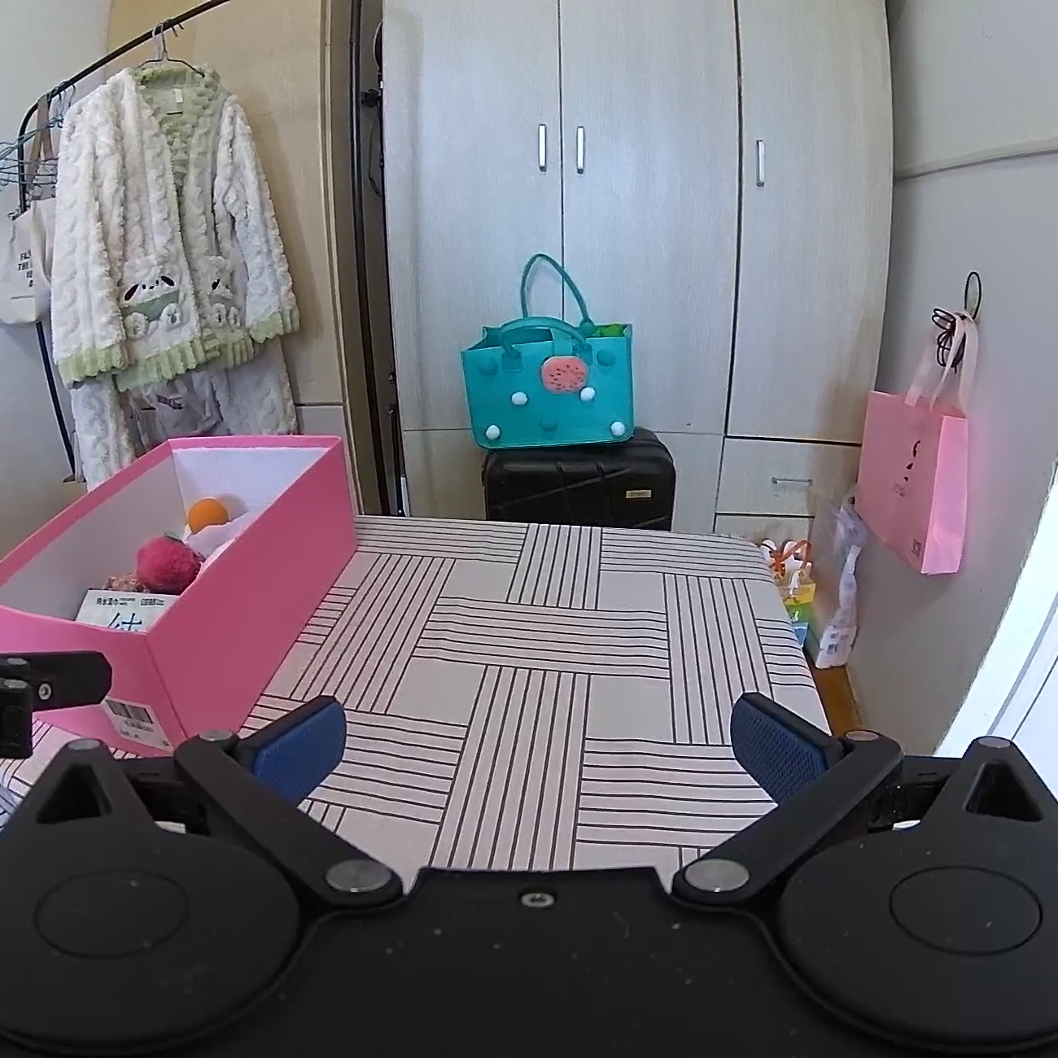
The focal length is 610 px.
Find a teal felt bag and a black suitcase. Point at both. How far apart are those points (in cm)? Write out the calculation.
Teal felt bag: at (544, 380), depth ≈ 101.1 cm
Black suitcase: at (622, 487), depth ≈ 107.4 cm
Offset in the image plane ≈ 22.5 cm
Depth offset = 107.4 − 101.1 = 6.3 cm
Total distance = √(offset in the image plane² + depth offset²) = √(22.5² + 6.3²) = 23.4 cm
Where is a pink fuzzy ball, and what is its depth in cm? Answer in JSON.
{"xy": [165, 563], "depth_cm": 38.5}
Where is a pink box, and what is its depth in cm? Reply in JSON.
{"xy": [210, 655], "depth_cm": 31.5}
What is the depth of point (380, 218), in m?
1.125
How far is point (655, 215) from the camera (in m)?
1.011
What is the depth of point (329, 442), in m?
0.495
